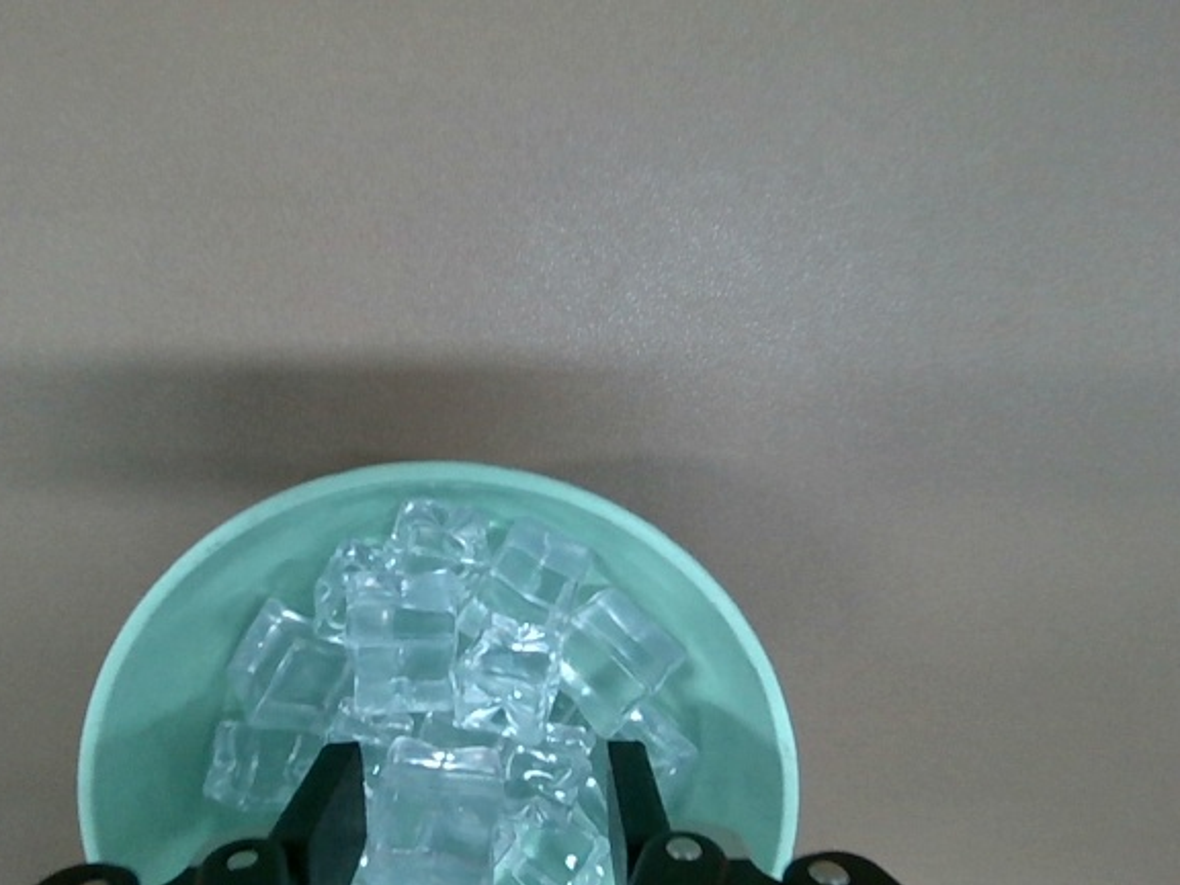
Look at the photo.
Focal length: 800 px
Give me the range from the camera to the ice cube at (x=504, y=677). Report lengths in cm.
16.8

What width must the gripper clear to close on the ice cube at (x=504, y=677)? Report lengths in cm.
2.2

